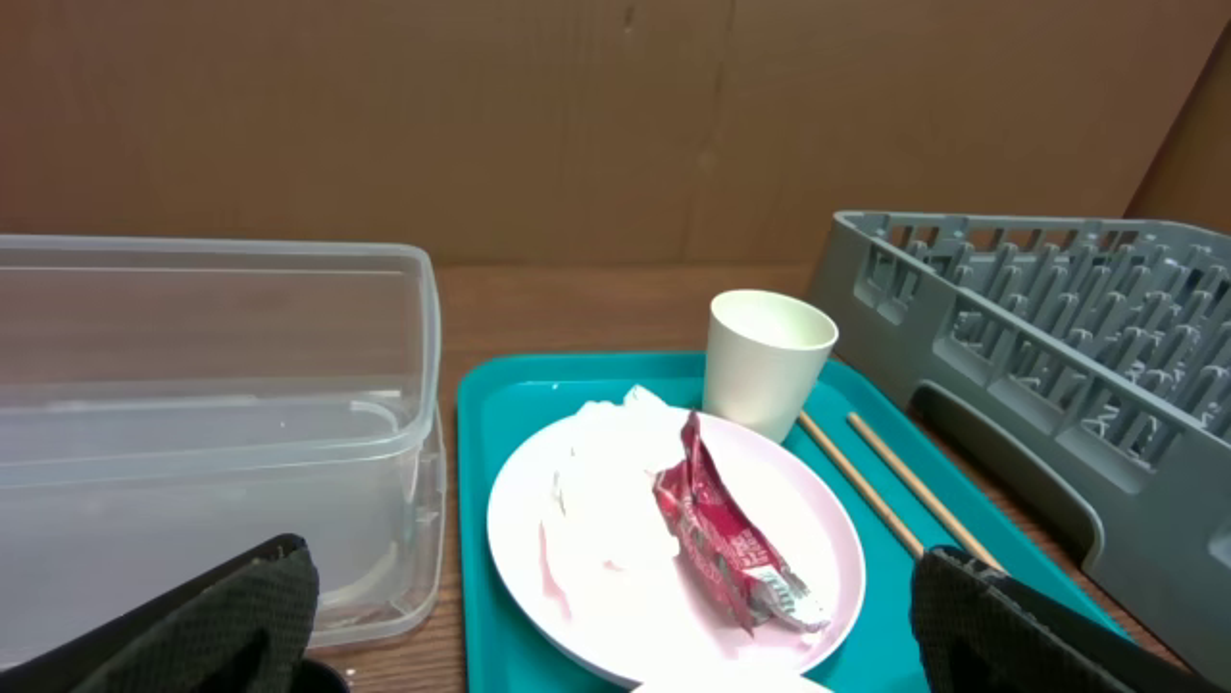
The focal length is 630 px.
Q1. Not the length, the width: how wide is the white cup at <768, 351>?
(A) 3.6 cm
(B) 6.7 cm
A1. (B)

